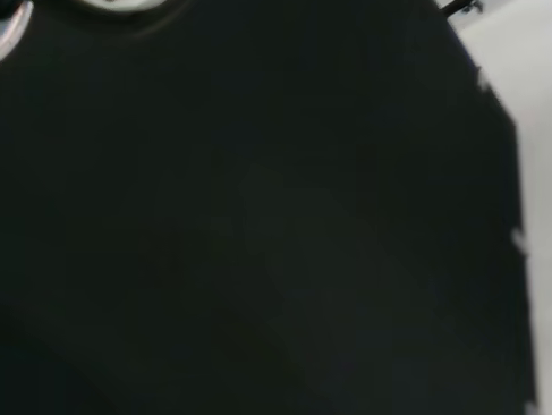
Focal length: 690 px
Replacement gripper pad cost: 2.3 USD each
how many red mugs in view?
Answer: None
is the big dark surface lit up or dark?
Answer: Dark, nearly black
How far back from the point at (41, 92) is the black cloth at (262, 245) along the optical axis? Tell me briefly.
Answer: by 4.4 in
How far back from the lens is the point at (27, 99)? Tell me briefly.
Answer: Estimated at 14.8 in.
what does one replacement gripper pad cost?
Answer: One replacement gripper pad costs 2.3 USD.
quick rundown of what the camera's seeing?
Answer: A large, nearly black area fills most of the frame, with a pale surface along the right side. At the top left there are parts of a couple of light, curved objects, cut off by the frame. The view is blurry and shows little detail.
